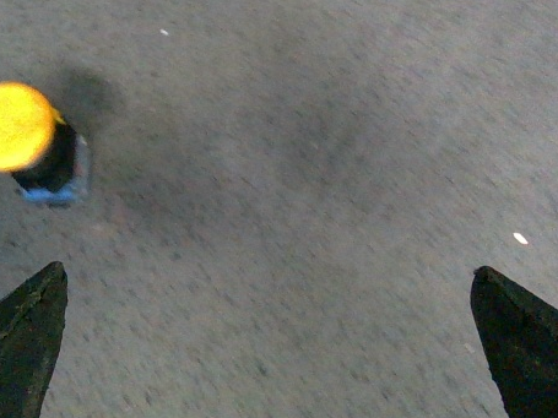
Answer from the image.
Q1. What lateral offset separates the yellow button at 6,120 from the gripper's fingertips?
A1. left by 92 mm

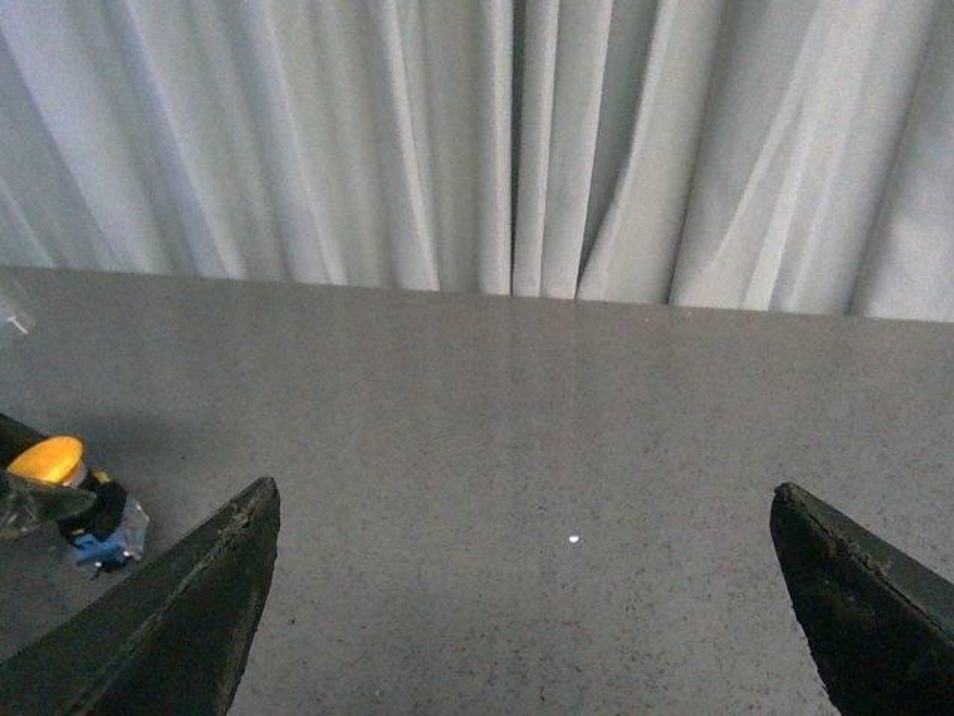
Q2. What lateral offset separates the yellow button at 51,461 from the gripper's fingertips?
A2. left by 238 mm

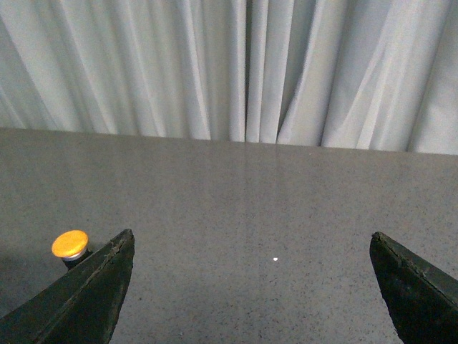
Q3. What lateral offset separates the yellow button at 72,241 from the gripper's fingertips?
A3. left by 183 mm

